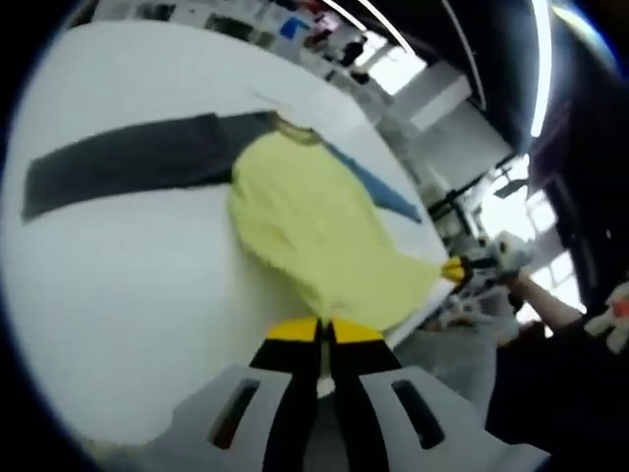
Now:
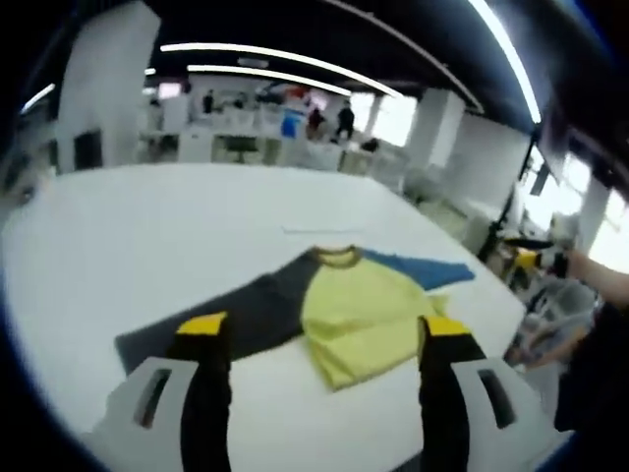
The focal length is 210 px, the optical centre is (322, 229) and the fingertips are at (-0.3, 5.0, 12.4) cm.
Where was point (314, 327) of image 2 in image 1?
[246, 180]
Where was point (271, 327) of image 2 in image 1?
[198, 164]
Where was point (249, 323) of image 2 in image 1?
[174, 151]
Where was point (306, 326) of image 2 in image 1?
[237, 176]
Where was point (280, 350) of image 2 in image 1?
[198, 192]
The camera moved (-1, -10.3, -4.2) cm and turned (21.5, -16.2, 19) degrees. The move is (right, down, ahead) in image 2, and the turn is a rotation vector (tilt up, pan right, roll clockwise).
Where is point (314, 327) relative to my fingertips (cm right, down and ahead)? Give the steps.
In image 1: (246, 180)
Lens distortion: too large to triangulate
Estimated depth ≈ 29.9 cm
Right of the camera ≈ -1.4 cm
Down from the camera ≈ 15.2 cm
Offset = (right, down, depth) - fingertips = (-1.4, 15.2, 29.9) - (-0.3, 5.0, 12.4) = (-1.1, 10.2, 17.5) cm
Between the fingers? no
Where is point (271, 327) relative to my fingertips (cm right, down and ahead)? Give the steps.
In image 1: (198, 164)
Lens distortion: too large to triangulate
Estimated depth ≈ 30.1 cm
Right of the camera ≈ -8.2 cm
Down from the camera ≈ 15.6 cm
Offset = (right, down, depth) - fingertips = (-8.2, 15.6, 30.1) - (-0.3, 5.0, 12.4) = (-7.9, 10.6, 17.7) cm
Between the fingers? no
